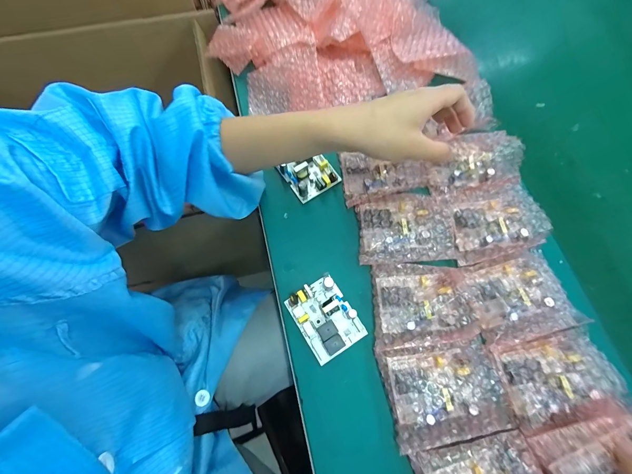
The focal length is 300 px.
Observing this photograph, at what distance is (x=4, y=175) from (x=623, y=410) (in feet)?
1.700

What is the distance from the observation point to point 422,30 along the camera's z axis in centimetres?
46.4

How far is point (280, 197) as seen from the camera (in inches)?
15.45

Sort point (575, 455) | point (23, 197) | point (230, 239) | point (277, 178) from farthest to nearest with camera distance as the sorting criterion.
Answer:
point (230, 239), point (277, 178), point (575, 455), point (23, 197)

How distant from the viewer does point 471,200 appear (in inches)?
14.61

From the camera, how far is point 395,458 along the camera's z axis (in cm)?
29.4

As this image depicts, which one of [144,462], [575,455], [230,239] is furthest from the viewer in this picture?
[230,239]

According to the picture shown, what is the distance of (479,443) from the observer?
286 millimetres

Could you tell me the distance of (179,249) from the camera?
0.483 meters

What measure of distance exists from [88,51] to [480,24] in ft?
3.502

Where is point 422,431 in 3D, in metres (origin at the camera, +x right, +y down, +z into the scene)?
(0.100, 0.183, 0.280)

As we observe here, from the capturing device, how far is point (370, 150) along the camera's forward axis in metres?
0.293

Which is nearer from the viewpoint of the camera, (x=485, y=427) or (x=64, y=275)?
(x=64, y=275)

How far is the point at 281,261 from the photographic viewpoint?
1.183 feet

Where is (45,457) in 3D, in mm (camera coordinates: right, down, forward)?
(-170, 139, 186)

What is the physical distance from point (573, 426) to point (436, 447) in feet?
0.403

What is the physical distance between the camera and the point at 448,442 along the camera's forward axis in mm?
284

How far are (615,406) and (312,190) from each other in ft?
1.225

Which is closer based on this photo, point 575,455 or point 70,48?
point 575,455

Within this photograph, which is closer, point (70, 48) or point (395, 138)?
point (395, 138)

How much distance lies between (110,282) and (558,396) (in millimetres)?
419

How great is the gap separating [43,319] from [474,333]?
1.254 feet

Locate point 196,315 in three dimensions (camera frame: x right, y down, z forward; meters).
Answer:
(-0.188, 0.123, 0.465)
